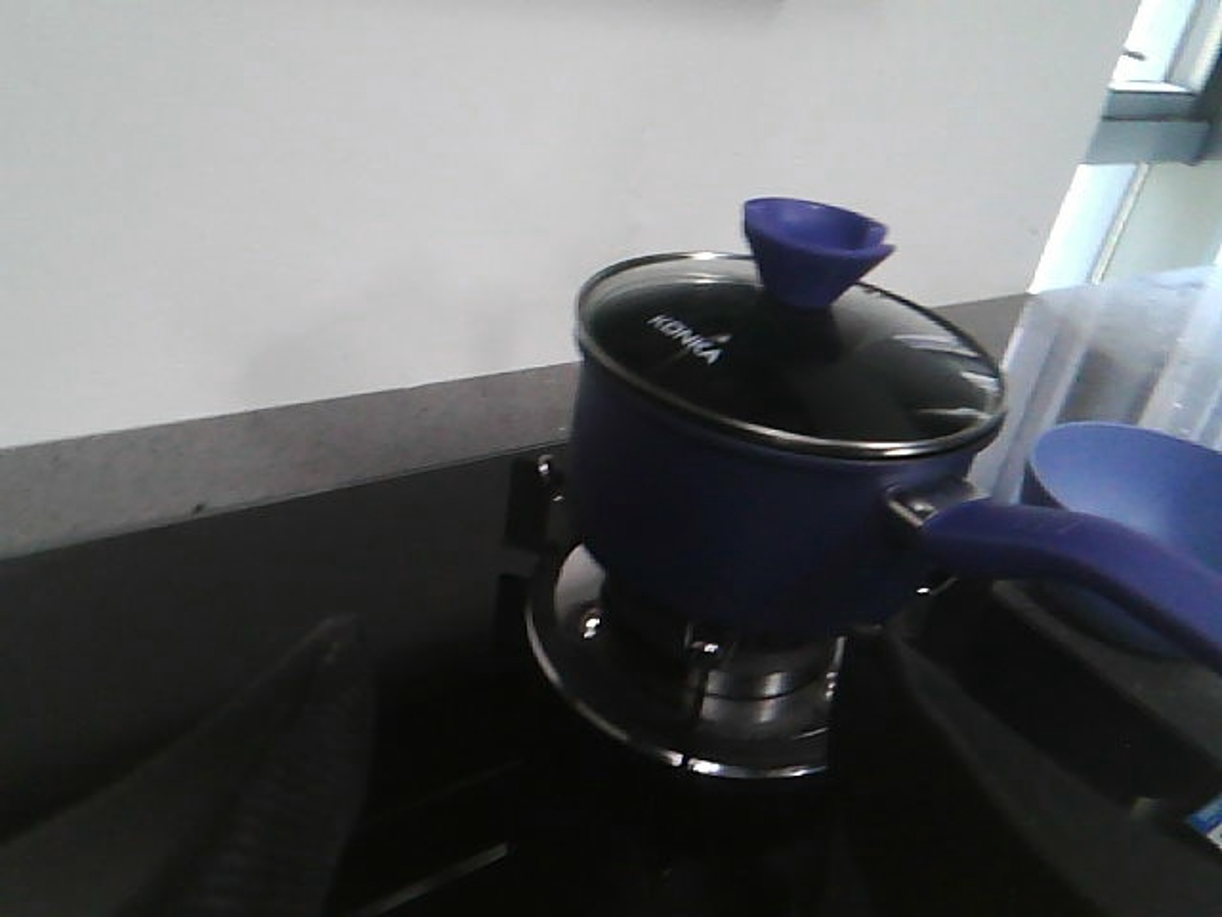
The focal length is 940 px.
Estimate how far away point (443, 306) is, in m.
0.575
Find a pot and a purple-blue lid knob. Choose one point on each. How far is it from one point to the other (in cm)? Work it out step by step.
Pot: pixel (783, 421), depth ≈ 30.1 cm
Purple-blue lid knob: pixel (812, 249), depth ≈ 32.6 cm
Gap across the image ≈ 6.1 cm
Depth gap = 32.6 - 30.1 = 2.5 cm
Distance = √(gap across the image² + depth gap²) = √(6.1² + 2.5²) = 6.6 cm
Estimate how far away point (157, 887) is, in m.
0.062
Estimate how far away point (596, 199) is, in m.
0.595
